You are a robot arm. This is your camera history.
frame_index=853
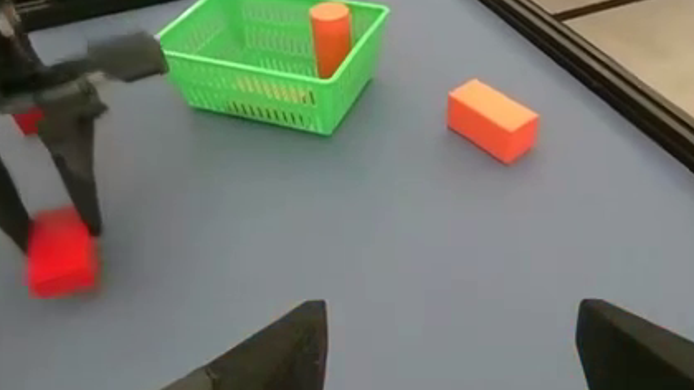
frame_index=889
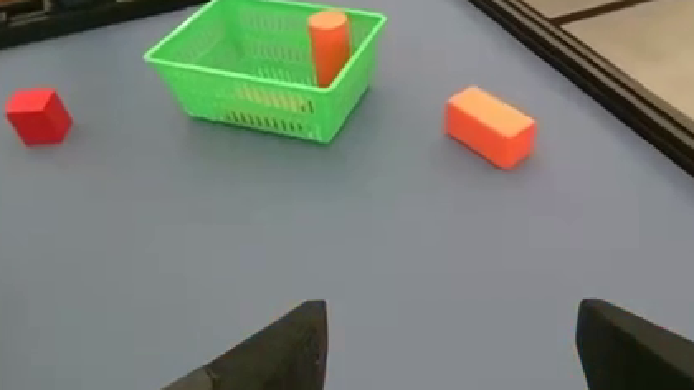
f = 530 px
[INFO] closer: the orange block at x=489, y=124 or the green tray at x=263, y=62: The orange block
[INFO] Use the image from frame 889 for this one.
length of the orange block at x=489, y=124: 6.8 centimetres
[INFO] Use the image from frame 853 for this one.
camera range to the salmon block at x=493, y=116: 35.8 centimetres
